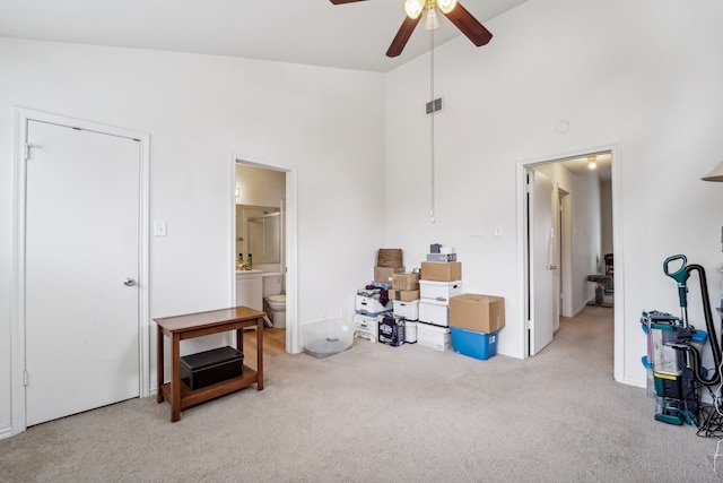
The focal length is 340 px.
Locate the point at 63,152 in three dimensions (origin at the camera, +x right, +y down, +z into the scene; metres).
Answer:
(-2.02, -0.61, 2.29)

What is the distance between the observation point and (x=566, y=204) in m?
5.43

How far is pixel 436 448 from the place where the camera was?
76.0 inches

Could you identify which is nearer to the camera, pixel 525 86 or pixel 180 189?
pixel 180 189

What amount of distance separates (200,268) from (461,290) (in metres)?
2.73

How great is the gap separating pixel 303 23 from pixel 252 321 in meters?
2.55

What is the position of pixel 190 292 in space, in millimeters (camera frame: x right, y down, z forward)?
(-1454, 432, 2861)

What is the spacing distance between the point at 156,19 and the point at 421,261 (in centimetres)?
337

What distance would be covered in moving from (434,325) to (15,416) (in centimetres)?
344

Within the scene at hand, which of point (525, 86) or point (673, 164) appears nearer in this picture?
point (673, 164)

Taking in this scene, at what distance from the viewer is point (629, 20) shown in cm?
276

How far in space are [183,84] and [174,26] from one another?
482mm

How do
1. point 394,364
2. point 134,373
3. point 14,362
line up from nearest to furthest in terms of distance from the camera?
point 14,362
point 134,373
point 394,364

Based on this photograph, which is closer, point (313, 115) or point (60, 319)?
point (60, 319)

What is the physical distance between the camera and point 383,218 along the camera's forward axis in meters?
4.68

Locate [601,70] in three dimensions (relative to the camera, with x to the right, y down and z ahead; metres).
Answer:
(2.07, -1.47, 2.90)

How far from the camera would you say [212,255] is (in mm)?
2990

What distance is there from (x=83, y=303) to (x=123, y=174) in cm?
97

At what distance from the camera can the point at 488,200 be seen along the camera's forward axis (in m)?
3.68

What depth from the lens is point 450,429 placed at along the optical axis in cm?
213

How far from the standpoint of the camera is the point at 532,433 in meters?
2.07

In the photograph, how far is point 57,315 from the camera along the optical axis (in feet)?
7.43

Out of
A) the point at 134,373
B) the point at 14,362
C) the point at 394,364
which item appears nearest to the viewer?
the point at 14,362
